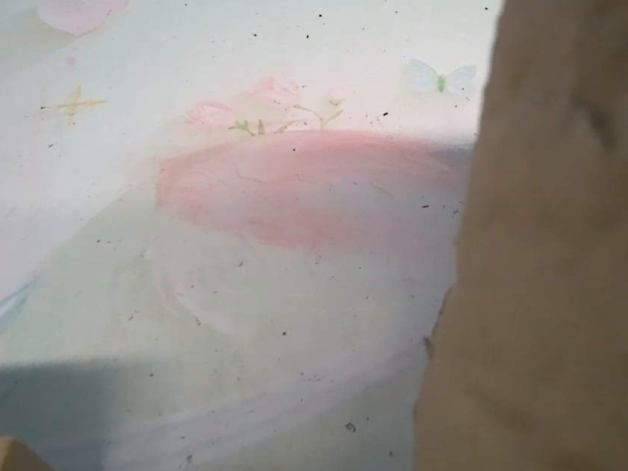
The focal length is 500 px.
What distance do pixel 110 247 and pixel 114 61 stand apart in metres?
0.13

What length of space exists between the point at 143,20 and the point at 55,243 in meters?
0.17

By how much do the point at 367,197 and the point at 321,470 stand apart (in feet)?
0.37

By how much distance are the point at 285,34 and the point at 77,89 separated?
0.12 m

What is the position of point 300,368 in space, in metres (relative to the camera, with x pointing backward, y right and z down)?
(-0.187, -0.003, 0.045)

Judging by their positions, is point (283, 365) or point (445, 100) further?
point (445, 100)

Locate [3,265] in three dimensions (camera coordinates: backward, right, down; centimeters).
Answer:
(-23.3, -12.0, 1.1)

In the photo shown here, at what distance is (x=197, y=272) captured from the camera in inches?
8.64

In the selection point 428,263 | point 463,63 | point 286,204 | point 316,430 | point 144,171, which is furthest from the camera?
point 463,63

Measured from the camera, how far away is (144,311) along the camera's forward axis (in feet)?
0.69

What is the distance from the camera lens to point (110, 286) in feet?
0.72

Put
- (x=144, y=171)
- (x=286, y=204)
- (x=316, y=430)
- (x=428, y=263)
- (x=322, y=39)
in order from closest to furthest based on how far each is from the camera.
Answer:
(x=316, y=430), (x=428, y=263), (x=286, y=204), (x=144, y=171), (x=322, y=39)

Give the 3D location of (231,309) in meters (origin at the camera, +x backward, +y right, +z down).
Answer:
(-0.206, -0.029, 0.027)

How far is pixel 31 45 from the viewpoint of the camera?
0.34 m

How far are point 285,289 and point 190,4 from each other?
23.2 centimetres

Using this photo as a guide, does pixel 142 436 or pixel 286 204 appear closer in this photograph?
pixel 142 436

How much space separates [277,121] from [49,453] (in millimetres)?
166

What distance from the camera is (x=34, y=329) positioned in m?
0.21

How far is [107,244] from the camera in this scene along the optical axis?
0.23m

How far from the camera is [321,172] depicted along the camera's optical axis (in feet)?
0.82

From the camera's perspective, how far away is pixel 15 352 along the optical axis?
0.21 m

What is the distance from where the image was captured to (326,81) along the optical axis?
0.968 ft
